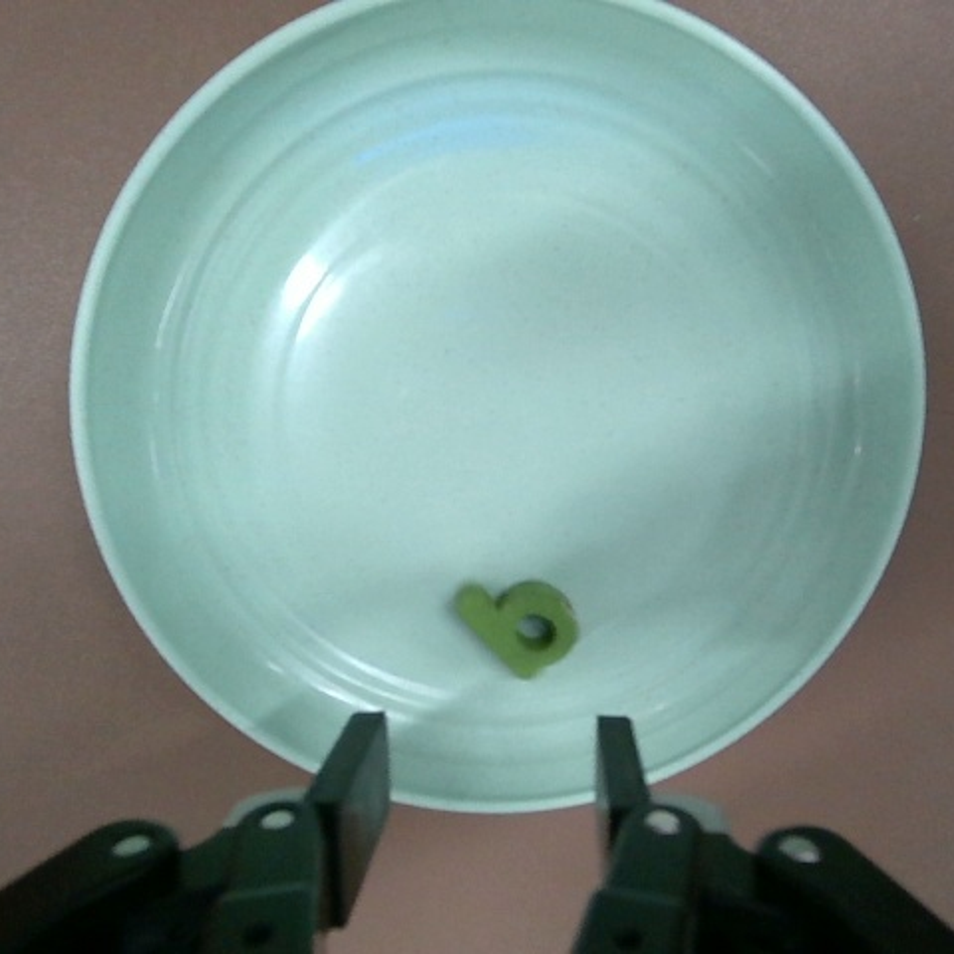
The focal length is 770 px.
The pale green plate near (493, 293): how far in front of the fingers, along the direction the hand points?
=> About 3.8 centimeters along the axis.
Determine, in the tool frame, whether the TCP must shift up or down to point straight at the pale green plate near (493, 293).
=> It's up.
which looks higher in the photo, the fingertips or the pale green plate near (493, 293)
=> The pale green plate near (493, 293) is higher in the photo.
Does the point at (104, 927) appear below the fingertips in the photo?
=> Yes.
